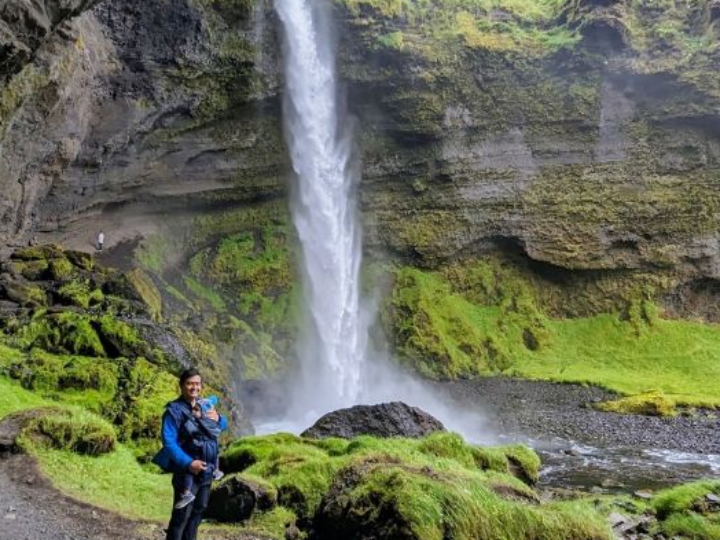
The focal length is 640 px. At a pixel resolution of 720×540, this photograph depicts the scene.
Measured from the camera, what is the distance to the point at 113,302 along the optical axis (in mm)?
25020

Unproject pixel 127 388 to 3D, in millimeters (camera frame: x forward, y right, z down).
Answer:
(17346, -6543, 3324)

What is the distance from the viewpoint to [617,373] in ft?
151

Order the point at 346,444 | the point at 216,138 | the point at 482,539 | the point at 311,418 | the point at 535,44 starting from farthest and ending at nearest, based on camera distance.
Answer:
the point at 535,44, the point at 216,138, the point at 311,418, the point at 346,444, the point at 482,539

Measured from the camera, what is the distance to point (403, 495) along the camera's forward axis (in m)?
6.87

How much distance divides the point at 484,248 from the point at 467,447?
127ft

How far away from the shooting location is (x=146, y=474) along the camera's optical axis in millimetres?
10939

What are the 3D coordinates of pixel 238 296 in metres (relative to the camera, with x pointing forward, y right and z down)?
(44.23, -8.60, 1.84)

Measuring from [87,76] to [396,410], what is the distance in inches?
980

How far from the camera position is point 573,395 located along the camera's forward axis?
39.8m

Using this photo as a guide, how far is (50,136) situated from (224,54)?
1182 cm

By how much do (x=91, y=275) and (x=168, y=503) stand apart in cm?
2198

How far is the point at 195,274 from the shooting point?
4380 cm

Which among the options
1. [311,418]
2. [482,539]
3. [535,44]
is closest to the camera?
[482,539]

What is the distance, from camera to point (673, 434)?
1155 inches

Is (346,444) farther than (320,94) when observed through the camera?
No

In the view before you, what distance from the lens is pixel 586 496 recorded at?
1634 cm

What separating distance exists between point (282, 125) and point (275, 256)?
9430 millimetres

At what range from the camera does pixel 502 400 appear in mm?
37752

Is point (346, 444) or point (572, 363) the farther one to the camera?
point (572, 363)

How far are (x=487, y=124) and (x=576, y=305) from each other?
16.0 metres

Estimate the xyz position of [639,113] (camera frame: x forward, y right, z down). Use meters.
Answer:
(50.33, 20.84, -11.81)

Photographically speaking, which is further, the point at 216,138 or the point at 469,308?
the point at 469,308
